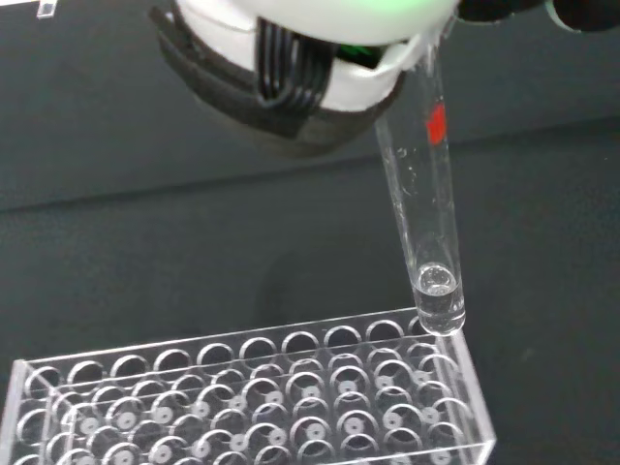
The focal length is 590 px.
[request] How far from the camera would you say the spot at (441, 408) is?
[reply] Roughly 37.1 cm.
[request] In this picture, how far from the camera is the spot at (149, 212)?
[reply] Roughly 49.4 cm.
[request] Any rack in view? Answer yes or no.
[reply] Yes.
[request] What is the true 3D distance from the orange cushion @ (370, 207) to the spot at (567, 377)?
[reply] I don't see any orange cushion in this image.
